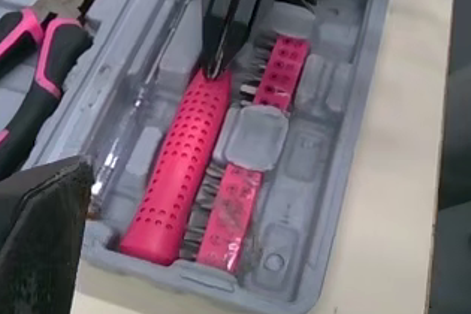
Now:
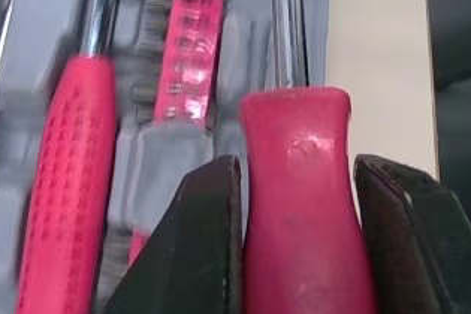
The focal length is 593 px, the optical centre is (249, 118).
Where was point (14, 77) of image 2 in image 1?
[169, 65]
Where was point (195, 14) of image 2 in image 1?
[289, 50]
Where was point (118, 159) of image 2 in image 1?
[225, 124]
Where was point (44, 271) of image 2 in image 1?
[168, 172]
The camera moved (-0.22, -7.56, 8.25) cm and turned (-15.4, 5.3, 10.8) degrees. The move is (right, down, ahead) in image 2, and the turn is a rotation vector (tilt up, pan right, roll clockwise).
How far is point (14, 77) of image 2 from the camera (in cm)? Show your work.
Match in image 1: (169, 65)
Lens distortion: small
Without the rotation = (169, 65) rotated by (15.4, -5.3, -10.8) degrees = (81, -82)
Parallax in y = -82 − 77 = -159 px
Pixels from centre = -82 − 118 = -200 px
Depth = (focal length × move down − pixels from centre × move ahead) ÷ parallax = (593 × (-7.56) − (-200) × 8.25) ÷ (-159) = (-4483.08 − (-1650)) ÷ (-159) = -2833.08 ÷ (-159) = 17.8 cm
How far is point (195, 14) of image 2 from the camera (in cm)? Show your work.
Match in image 1: (289, 50)
Lens distortion: small
Without the rotation = (289, 50) rotated by (15.4, -5.3, -10.8) degrees = (205, -121)
Parallax in y = -121 − 14 = -135 px
Pixels from centre = -121 − 118 = -239 px
Depth = (focal length × move down − pixels from centre × move ahead) ÷ parallax = (593 × (-7.56) − (-239) × 8.25) ÷ (-135) = (-4483.08 − (-1971.75)) ÷ (-135) = -2511.33 ÷ (-135) = 18.6 cm
